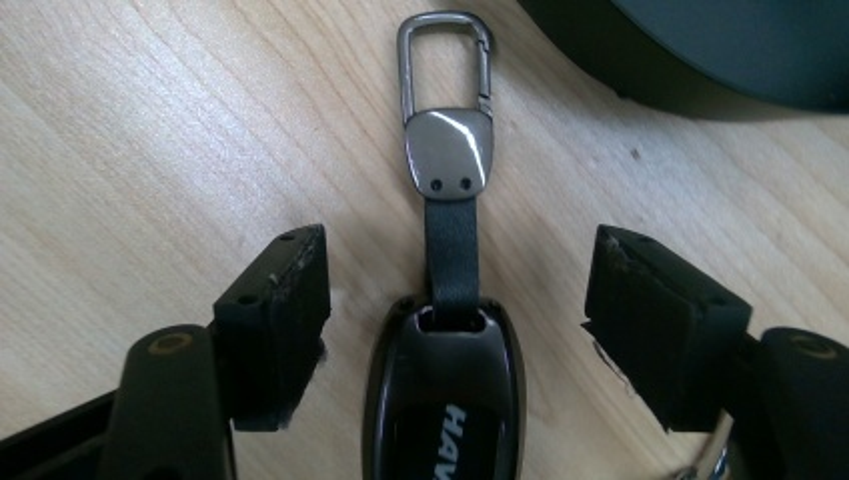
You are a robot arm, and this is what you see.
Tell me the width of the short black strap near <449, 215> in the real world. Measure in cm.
1.0 cm
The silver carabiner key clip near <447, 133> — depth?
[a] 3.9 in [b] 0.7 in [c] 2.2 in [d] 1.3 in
[a]
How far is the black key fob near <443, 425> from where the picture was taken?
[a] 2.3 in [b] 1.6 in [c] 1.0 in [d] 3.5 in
[d]
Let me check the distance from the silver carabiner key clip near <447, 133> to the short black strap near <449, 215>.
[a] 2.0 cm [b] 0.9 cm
[a]
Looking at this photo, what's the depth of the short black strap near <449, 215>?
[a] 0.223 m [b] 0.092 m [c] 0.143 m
[b]
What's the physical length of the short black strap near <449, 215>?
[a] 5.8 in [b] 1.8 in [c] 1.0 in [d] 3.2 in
[c]
